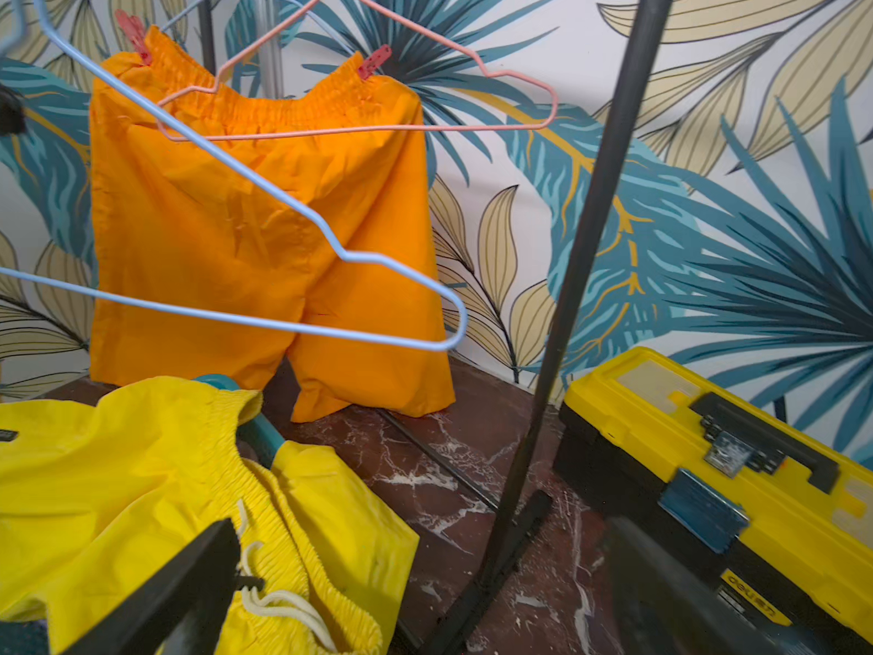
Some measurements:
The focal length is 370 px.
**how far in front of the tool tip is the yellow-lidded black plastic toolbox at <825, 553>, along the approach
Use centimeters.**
roughly 14.7 centimeters

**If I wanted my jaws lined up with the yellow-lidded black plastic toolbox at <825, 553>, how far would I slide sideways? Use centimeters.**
right by 35.3 centimeters

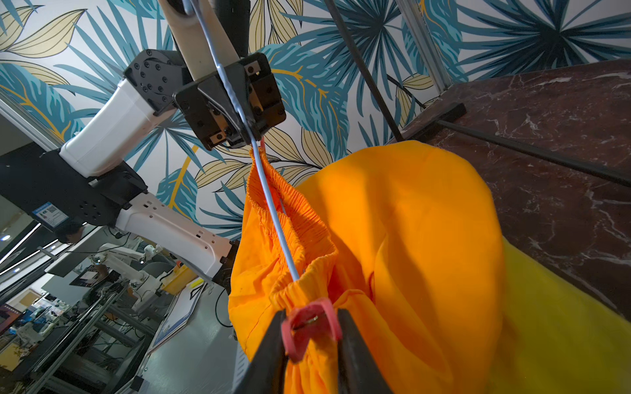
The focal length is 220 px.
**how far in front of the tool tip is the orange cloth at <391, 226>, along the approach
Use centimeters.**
roughly 10.5 centimeters

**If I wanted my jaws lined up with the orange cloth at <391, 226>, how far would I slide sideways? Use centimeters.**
right by 7.2 centimeters

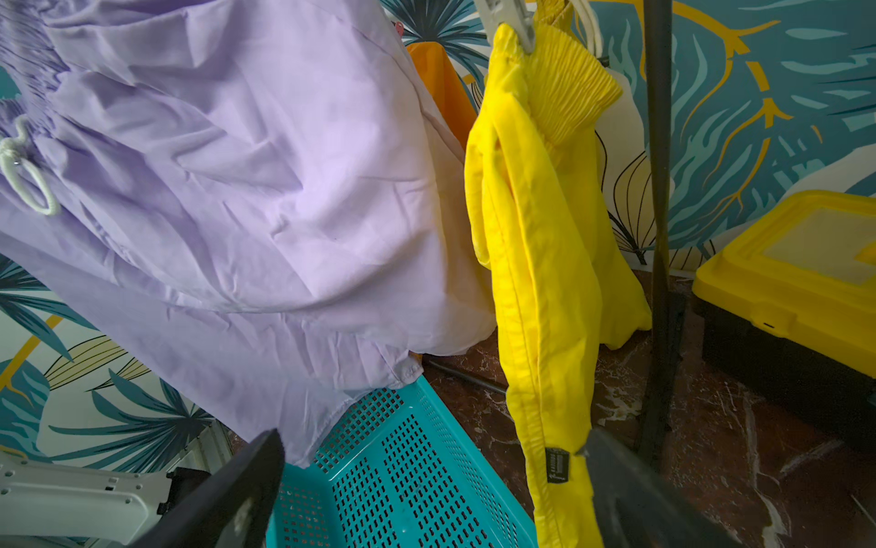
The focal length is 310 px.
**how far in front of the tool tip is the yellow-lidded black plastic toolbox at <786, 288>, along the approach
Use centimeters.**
roughly 19.4 centimeters

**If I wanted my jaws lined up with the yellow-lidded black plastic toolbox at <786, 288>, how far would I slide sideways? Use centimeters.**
right by 33.6 centimeters

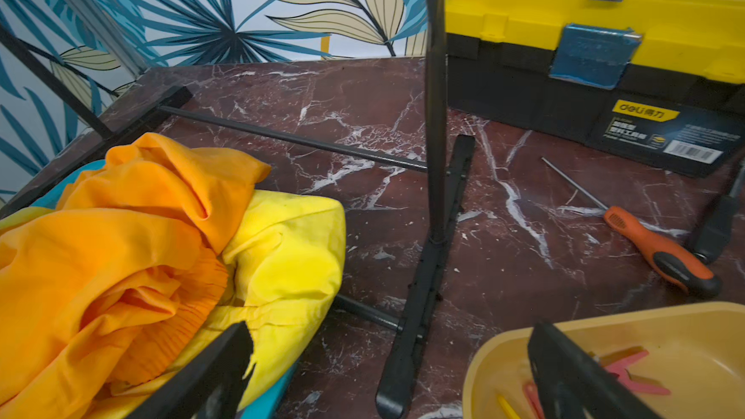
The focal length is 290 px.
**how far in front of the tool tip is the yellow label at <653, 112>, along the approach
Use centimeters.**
roughly 24.8 centimeters

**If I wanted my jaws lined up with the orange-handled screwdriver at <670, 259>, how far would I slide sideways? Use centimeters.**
right by 26.7 centimeters

